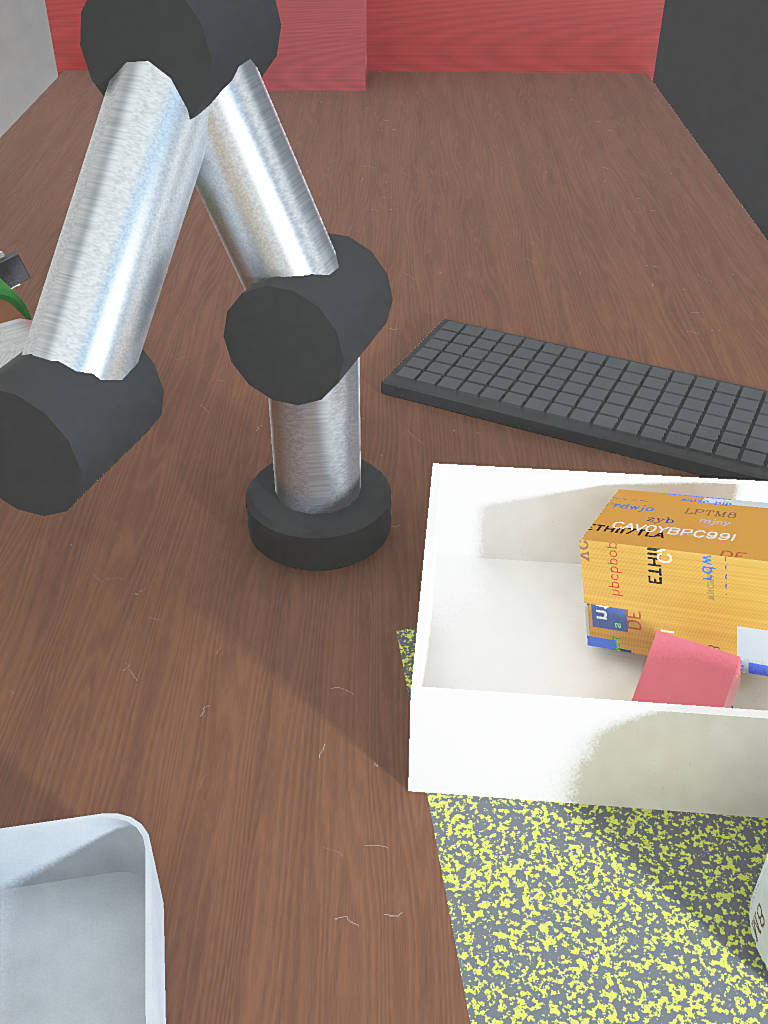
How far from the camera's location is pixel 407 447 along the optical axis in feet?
2.691

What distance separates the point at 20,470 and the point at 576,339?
0.578 meters

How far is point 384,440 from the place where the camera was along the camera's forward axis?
82.8cm

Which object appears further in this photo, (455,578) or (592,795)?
(455,578)

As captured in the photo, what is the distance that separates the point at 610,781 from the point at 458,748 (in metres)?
0.081

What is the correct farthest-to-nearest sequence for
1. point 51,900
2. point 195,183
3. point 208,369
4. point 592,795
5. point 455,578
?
point 208,369 > point 455,578 > point 195,183 > point 592,795 > point 51,900

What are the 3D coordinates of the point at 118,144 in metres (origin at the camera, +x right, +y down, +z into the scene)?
(-0.136, -0.188, 0.535)

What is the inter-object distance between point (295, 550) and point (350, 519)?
4.2 centimetres

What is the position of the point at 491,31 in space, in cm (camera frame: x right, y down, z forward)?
(17.1, -76.6, 166.5)

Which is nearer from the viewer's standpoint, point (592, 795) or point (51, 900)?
point (51, 900)

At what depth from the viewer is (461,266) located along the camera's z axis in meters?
1.093

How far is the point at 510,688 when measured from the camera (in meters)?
0.612

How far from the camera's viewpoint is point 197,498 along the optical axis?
766mm

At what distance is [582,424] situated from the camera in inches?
32.35

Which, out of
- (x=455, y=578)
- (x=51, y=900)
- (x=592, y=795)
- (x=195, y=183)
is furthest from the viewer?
(x=455, y=578)

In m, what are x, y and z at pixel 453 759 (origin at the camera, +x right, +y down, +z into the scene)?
(0.036, 0.128, 0.538)

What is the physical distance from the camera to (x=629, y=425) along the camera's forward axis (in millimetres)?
815

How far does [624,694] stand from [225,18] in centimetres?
42.7

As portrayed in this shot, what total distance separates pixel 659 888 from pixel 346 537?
0.289 metres

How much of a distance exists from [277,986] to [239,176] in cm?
41.1

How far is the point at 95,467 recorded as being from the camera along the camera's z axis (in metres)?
0.539

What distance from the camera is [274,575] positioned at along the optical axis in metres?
0.697
